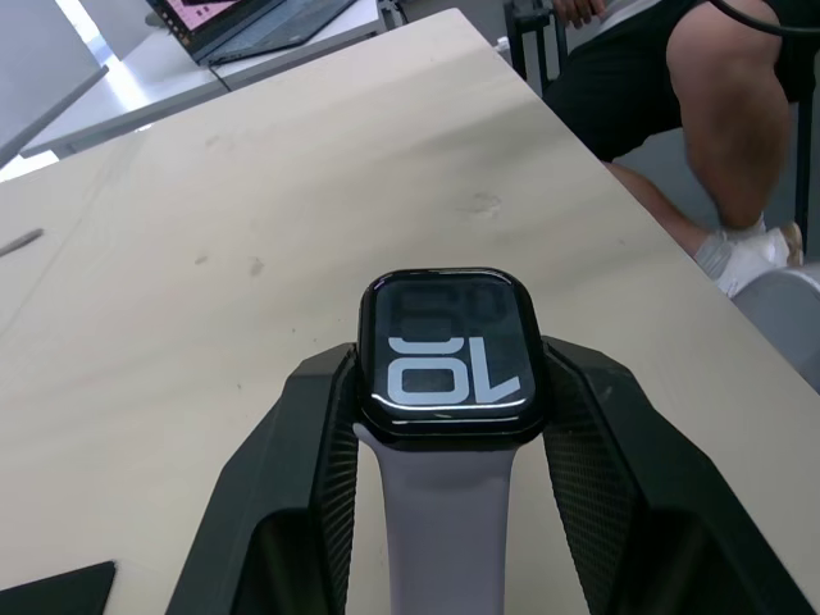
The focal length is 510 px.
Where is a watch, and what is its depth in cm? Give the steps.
Position in the image: (454, 391)
Endpoints: (363, 442), (527, 442)
Apparent span = 527 - 363 = 164 px
True span ~ 2.7 cm
Depth = focal length * true span / apparent span = 510 * 2.7 / 164 = 8.4 cm
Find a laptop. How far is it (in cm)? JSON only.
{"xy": [209, 37], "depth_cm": 117.1}
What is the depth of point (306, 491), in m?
0.060
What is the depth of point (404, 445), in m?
0.082
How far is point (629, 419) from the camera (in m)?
0.068
